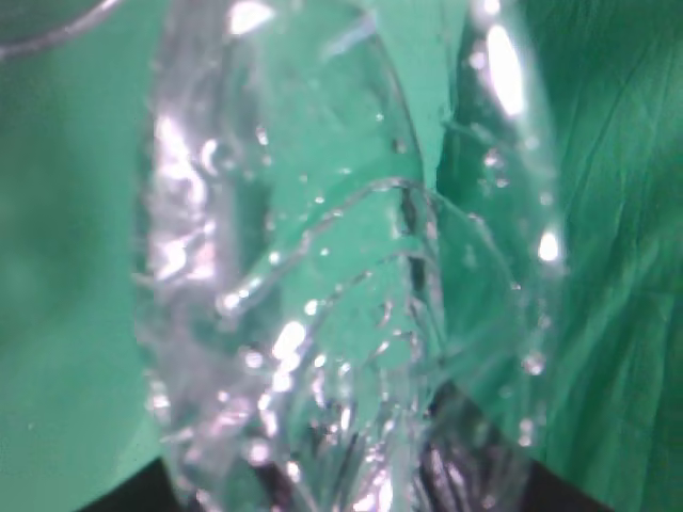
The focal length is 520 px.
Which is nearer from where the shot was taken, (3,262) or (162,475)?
(162,475)

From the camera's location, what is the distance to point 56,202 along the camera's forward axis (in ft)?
0.548

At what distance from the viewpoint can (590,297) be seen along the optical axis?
0.361m

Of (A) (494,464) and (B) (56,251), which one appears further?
(B) (56,251)

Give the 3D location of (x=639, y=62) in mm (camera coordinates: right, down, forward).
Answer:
(210, -124, 374)

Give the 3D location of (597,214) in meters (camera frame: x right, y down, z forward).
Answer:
(0.177, -0.016, 0.368)

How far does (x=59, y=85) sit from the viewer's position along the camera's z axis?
163 millimetres

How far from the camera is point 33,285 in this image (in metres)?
0.164

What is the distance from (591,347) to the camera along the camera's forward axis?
0.356 meters

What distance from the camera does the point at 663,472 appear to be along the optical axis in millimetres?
326

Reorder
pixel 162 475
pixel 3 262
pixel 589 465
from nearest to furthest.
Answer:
pixel 162 475, pixel 3 262, pixel 589 465

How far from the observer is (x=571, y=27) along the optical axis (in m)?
0.401

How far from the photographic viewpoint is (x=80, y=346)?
0.590ft

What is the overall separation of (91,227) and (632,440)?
33.9cm

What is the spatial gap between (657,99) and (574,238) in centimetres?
11.0

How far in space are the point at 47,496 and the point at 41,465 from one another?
12mm

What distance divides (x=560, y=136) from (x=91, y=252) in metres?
0.333

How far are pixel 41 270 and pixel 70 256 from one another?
0.034 ft

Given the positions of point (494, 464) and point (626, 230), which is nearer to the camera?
point (494, 464)

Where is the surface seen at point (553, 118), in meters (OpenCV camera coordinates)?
(0.156, -0.088, 0.392)

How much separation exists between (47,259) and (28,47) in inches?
2.52

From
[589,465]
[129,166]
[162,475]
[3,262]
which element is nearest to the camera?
[162,475]

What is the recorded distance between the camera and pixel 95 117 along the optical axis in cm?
17.5
